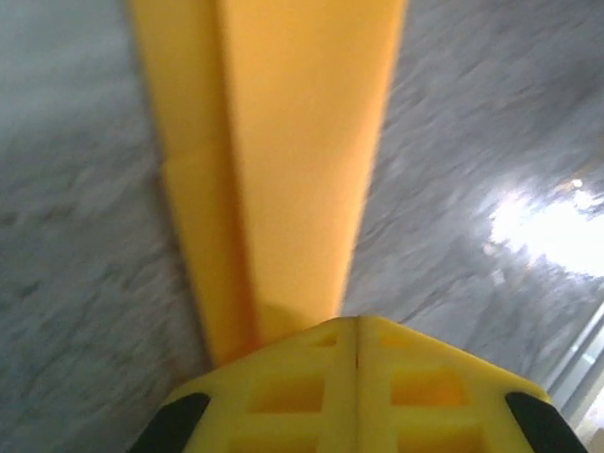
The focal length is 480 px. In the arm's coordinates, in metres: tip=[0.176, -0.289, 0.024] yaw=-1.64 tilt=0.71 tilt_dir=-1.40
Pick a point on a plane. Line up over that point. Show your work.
Plane: at (305, 92)
Spot straight below the gripper: (328, 324)
Gap right in the image ≈ -0.002 m
Gap up in the image ≈ 0.048 m
Image right, in the arm's axes = (cos(yaw), sin(yaw)) = (cos(-1.64), sin(-1.64)) = (-0.069, -0.998)
Image up, in the arm's axes = (-sin(yaw), cos(yaw)) = (0.998, -0.069)
Move = gap right × image right + gap up × image up = -0.002 × (-0.069, -0.998) + 0.048 × (0.998, -0.069) = (0.048, -0.001) m
New position = tip + move = (0.176, -0.289) + (0.048, -0.001) = (0.224, -0.290) m
Length of the move = √(0.048² + (-0.001)²) = 0.048 m
Already lined up (within 0.02 m)? 0.048 ≥ 0.02, so no
